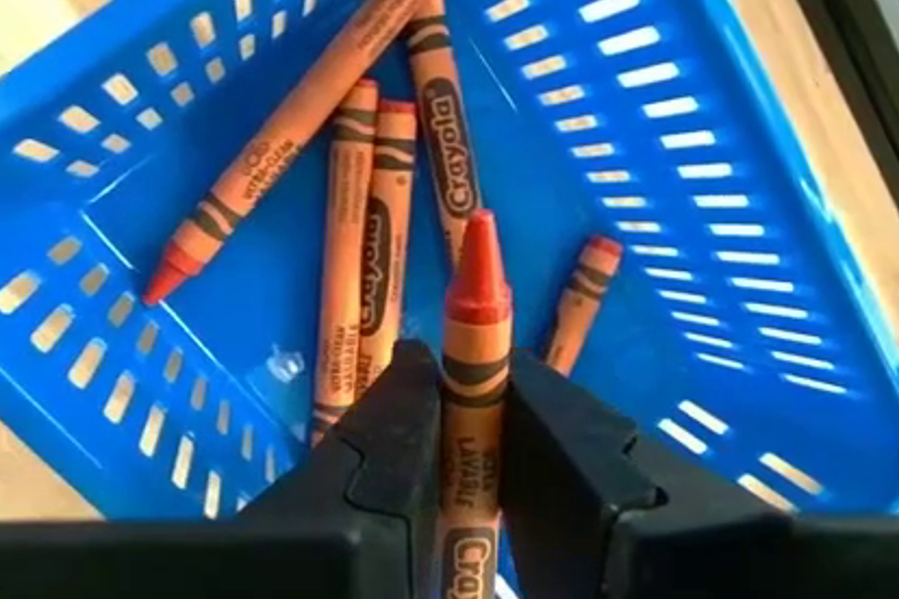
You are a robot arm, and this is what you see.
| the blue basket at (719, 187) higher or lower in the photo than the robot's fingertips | Higher |
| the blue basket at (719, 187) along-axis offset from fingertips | 30 millimeters |
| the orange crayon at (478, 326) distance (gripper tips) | 26 millimeters |
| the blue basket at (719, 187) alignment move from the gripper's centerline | Right: 47 millimeters; up: 21 millimeters |
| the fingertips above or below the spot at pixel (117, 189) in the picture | Below |
